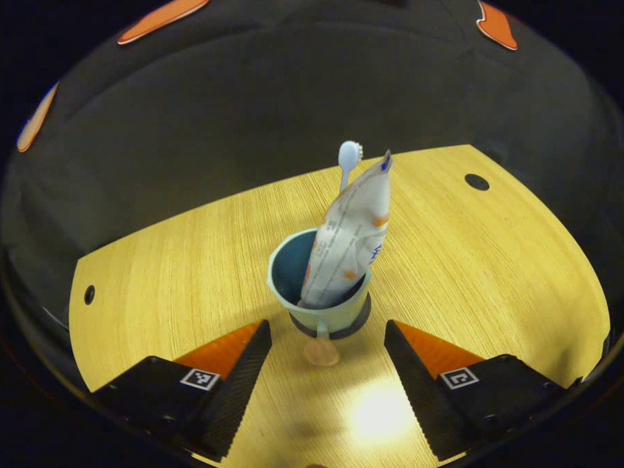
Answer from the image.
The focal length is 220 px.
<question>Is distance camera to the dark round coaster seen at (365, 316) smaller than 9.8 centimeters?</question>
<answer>no</answer>
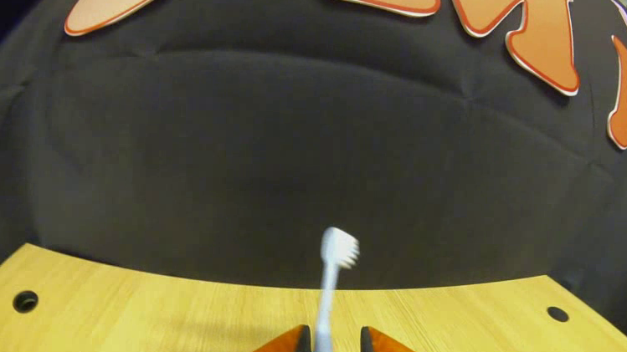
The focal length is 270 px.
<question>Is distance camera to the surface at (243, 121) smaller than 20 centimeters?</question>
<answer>no</answer>
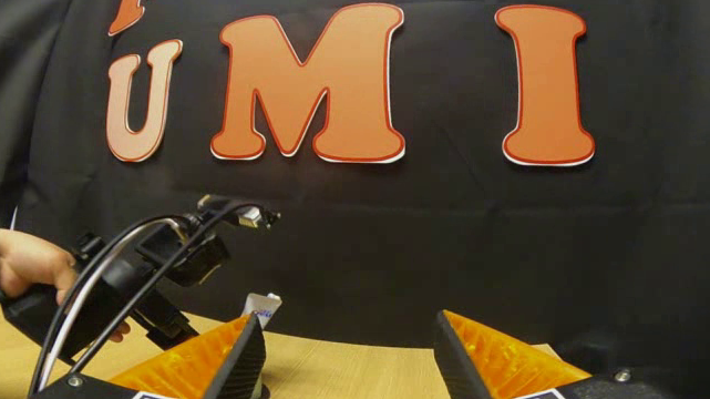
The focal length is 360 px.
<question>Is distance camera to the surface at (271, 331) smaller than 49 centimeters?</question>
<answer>no</answer>
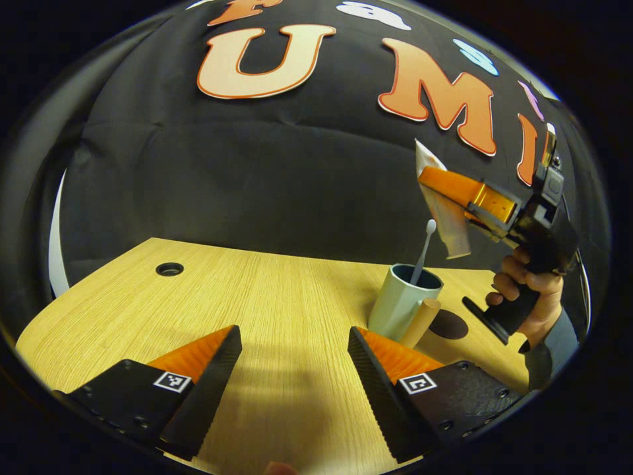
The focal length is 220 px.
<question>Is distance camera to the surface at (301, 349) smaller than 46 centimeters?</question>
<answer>yes</answer>
